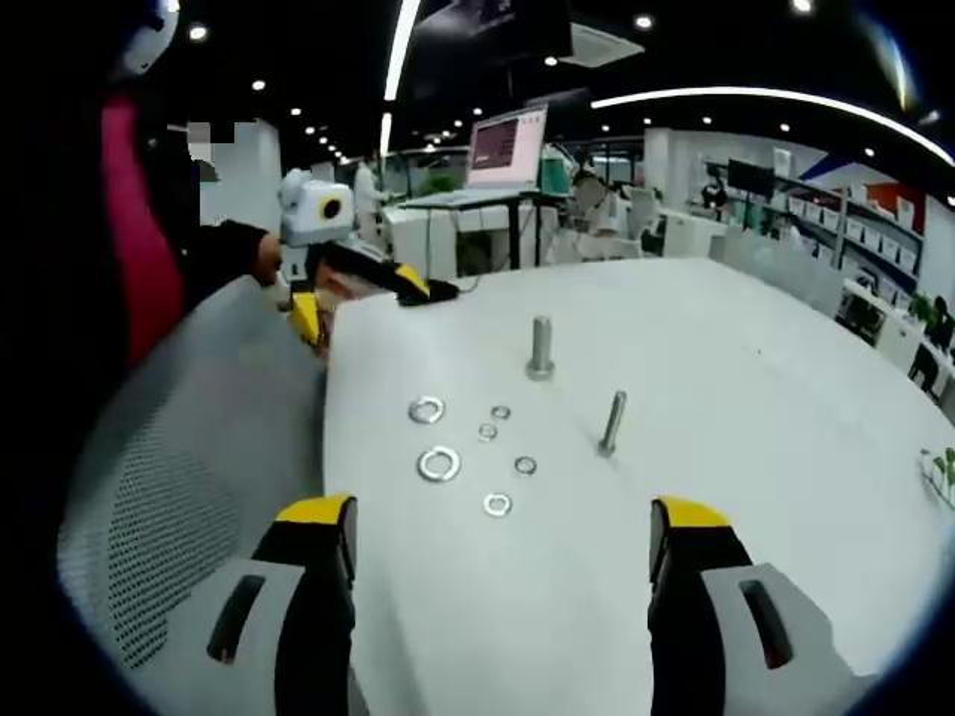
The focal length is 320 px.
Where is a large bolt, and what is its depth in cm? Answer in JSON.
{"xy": [540, 348], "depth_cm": 31.8}
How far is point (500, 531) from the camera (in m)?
0.19
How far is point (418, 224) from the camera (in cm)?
188.2
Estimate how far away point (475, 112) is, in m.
3.96
